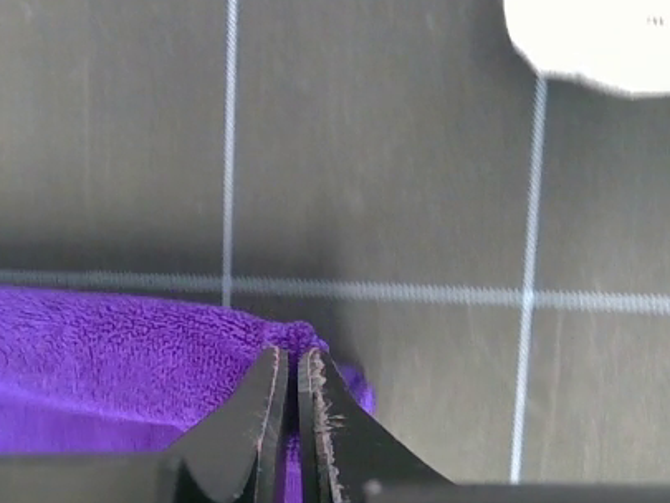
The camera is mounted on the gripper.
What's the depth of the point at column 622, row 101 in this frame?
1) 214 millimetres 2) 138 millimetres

1

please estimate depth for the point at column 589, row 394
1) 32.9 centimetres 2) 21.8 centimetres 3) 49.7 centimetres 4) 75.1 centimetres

2

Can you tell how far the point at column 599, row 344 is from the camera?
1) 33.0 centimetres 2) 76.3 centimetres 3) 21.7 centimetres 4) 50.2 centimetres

3

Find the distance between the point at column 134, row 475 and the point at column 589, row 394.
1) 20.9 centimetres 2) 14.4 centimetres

1

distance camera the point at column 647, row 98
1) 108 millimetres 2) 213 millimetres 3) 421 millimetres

2

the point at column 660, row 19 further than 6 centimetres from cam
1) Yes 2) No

1

